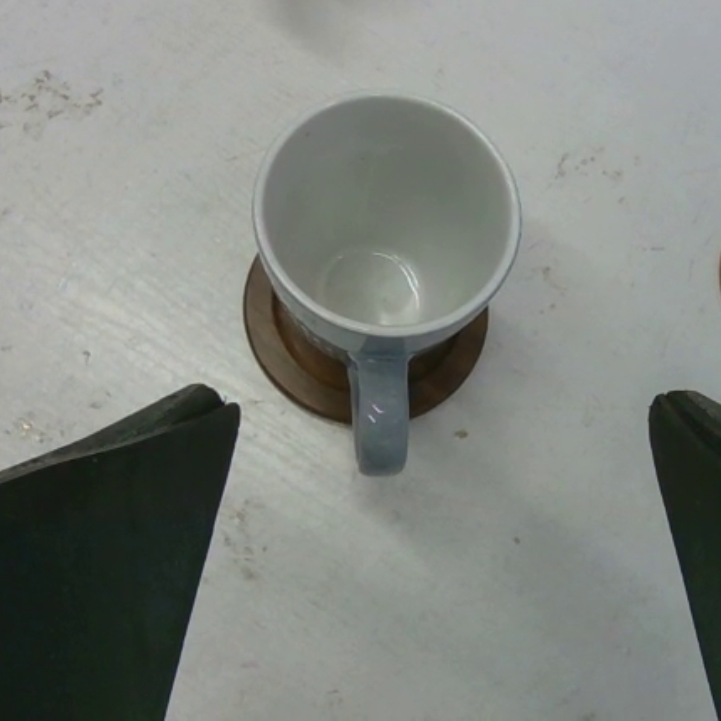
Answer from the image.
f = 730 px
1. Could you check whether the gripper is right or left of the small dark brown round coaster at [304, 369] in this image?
Right
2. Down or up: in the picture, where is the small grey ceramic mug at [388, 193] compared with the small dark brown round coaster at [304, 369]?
Up
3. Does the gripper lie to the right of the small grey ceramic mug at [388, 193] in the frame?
Yes
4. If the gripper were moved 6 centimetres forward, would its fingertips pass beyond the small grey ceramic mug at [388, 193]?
No
